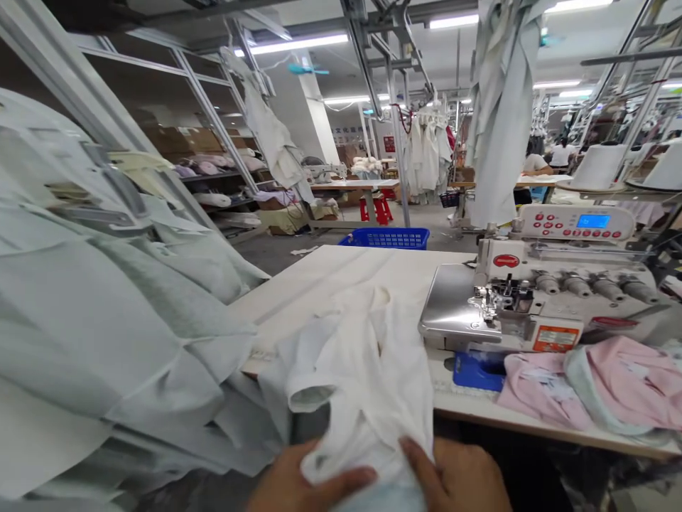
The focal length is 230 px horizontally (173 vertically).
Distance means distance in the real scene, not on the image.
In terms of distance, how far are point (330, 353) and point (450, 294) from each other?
0.228 m

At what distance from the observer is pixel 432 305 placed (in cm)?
34.1

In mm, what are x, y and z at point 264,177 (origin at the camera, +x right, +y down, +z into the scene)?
(-1205, -1797, 4589)

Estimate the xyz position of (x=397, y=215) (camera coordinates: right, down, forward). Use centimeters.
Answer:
(89.0, -87.1, 355.8)

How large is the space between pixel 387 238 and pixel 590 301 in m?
2.070

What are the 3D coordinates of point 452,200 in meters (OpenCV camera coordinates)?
(1.132, -0.777, 2.154)

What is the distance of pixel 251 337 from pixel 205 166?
13.536 ft

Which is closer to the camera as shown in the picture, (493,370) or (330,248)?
(493,370)

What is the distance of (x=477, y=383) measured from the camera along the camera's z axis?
285 mm

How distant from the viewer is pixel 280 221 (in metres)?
3.370

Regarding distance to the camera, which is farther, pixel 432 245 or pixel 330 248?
pixel 432 245

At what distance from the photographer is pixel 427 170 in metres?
2.364

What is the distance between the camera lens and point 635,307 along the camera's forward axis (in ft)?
0.622

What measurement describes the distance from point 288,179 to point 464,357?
1.893 meters

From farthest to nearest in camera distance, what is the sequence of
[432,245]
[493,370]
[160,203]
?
[432,245]
[160,203]
[493,370]

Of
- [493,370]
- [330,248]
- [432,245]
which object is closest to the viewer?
[493,370]

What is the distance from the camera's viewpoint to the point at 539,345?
0.850ft

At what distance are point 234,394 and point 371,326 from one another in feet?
0.841

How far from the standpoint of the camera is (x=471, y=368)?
11.94 inches

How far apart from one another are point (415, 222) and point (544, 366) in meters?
3.085

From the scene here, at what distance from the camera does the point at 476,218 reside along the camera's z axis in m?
0.919

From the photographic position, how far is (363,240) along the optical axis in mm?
2312

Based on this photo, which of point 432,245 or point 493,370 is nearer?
point 493,370
